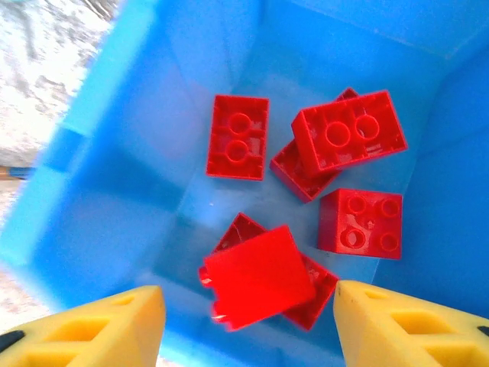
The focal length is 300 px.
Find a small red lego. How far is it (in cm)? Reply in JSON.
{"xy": [361, 222], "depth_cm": 14.4}
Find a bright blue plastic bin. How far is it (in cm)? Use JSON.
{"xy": [119, 210], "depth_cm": 11.3}
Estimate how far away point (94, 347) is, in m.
0.058
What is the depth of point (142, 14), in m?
0.085
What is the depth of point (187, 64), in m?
0.120
